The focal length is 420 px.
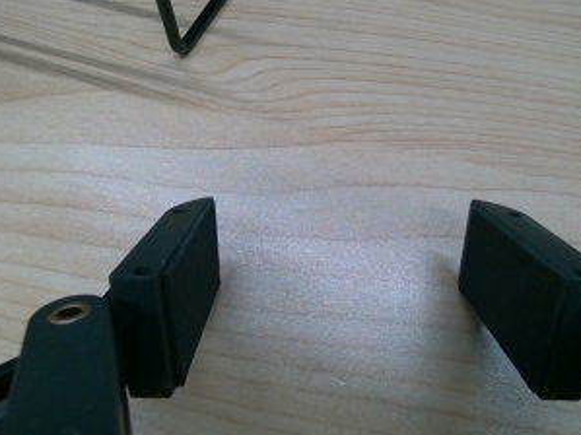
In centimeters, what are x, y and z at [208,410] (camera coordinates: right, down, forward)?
(-1.8, 4.3, 9.4)

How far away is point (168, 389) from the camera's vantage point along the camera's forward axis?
0.227 feet

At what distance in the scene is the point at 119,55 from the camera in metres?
0.148

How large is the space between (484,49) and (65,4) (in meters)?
0.157

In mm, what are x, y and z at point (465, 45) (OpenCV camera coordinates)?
(62, -61, 147)

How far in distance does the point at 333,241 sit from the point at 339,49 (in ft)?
0.245

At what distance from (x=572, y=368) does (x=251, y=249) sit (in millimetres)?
74

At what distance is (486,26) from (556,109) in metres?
0.043

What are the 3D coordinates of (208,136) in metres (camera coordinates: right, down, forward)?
(-0.025, -0.025, 0.130)

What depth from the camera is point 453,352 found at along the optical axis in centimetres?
9.8

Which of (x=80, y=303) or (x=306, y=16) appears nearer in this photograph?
(x=80, y=303)

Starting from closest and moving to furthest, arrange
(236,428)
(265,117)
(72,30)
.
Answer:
(236,428) → (265,117) → (72,30)

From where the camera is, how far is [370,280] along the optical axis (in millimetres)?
107

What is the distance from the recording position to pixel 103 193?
121mm

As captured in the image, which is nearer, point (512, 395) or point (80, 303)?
point (80, 303)

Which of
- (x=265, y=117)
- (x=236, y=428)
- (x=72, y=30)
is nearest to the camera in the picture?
(x=236, y=428)

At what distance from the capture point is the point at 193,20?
0.513 ft

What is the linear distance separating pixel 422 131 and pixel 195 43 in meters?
0.084

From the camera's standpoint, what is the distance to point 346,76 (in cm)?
14.1

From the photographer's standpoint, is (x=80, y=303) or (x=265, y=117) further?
(x=265, y=117)

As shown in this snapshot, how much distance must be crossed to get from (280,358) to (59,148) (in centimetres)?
9.1

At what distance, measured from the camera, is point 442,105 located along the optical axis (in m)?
0.134

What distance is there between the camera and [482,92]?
136mm
